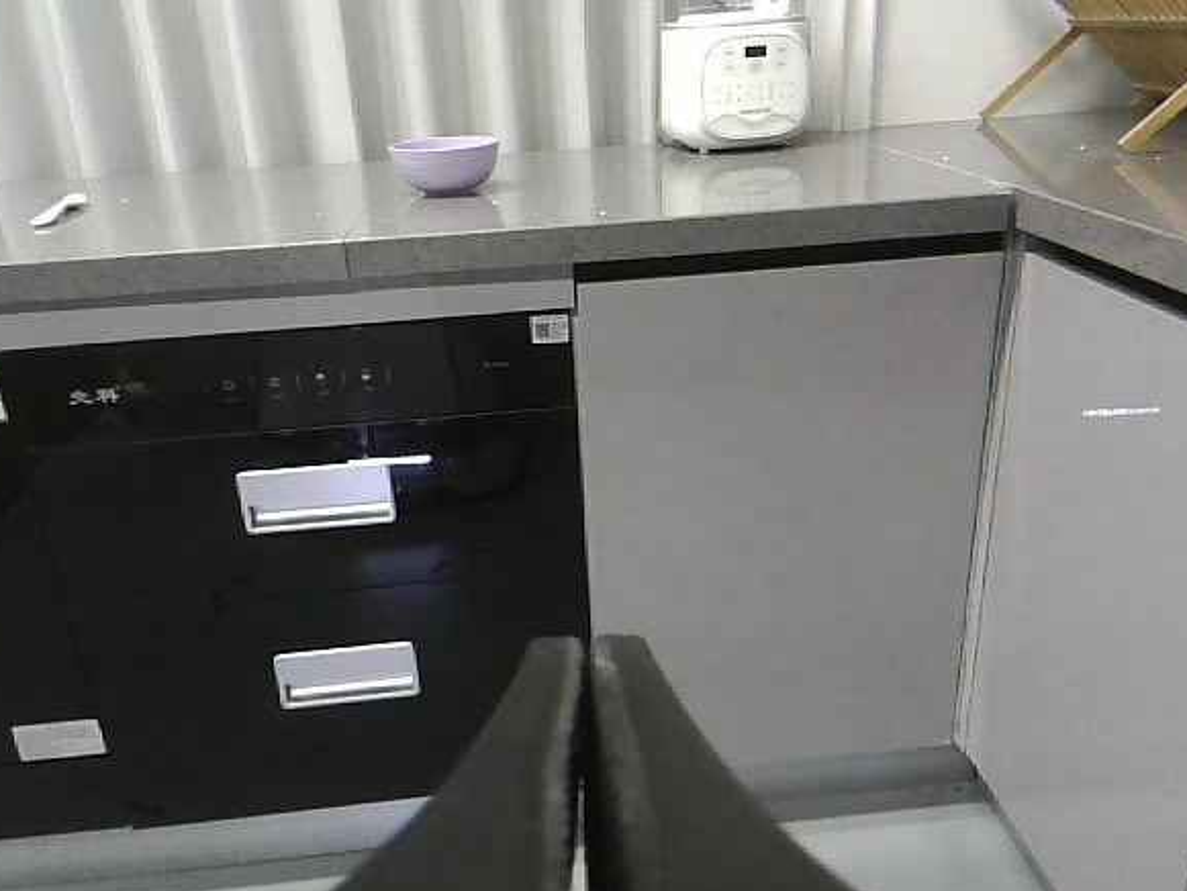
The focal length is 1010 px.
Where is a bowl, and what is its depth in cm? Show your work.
Location: (442, 164)
Edge pixels: (395, 164), (493, 164)
Apparent size = 493 - 395 = 98 px
Real size: about 11.5 cm
Distance = focal length * real size / apparent size = 1010 * 11.5 / 98 = 118.5 cm
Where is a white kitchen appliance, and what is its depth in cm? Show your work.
Location: (734, 56)
Edge pixels: (660, 75), (808, 75)
Apparent size = 808 - 660 = 148 px
Real size: about 19.6 cm
Distance = focal length * real size / apparent size = 1010 * 19.6 / 148 = 133.8 cm
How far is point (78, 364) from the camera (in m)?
1.043
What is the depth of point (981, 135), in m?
1.419
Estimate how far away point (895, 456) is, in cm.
115.7
